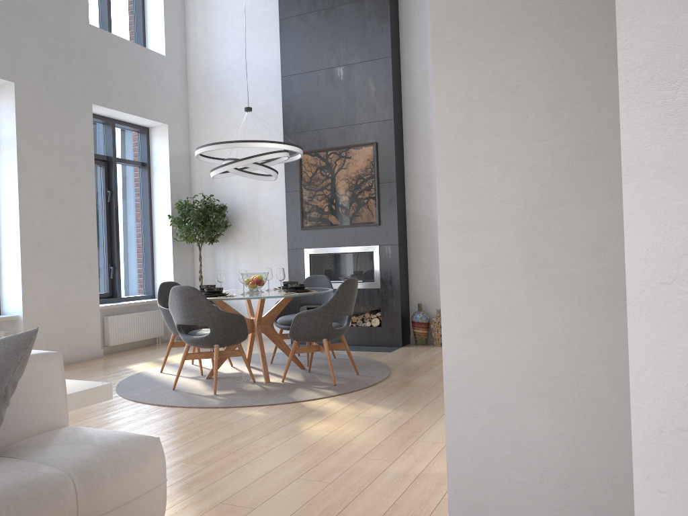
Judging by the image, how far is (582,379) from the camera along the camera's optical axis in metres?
1.97

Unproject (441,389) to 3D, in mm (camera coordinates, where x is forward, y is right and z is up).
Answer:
(4712, 773, -1039)

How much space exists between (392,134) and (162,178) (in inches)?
133

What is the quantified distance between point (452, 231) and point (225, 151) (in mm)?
6706

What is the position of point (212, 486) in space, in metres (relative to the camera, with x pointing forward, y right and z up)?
(2.84, -0.63, -1.09)

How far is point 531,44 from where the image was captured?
2.03 metres

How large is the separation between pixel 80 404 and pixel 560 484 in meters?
2.07

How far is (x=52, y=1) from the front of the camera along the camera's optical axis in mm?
6596

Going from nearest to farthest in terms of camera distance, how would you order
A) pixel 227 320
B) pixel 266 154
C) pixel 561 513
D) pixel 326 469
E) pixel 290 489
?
1. pixel 561 513
2. pixel 290 489
3. pixel 326 469
4. pixel 227 320
5. pixel 266 154

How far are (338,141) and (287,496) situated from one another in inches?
206

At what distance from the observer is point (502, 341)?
6.84 ft

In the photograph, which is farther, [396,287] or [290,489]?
[396,287]

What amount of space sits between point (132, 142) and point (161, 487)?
6841 mm

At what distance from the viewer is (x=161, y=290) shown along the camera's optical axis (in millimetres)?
5931

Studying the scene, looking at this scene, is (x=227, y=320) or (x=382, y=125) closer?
(x=227, y=320)

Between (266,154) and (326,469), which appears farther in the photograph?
(266,154)

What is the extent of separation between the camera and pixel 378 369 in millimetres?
5609

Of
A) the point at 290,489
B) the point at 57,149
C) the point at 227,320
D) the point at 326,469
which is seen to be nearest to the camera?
the point at 290,489

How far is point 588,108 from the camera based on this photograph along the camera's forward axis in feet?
6.41

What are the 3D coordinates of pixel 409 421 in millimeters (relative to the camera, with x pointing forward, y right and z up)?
(3826, 421, -1051)

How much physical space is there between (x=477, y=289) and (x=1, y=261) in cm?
581

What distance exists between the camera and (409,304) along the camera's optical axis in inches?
286

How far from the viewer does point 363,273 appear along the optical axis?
7.18 meters
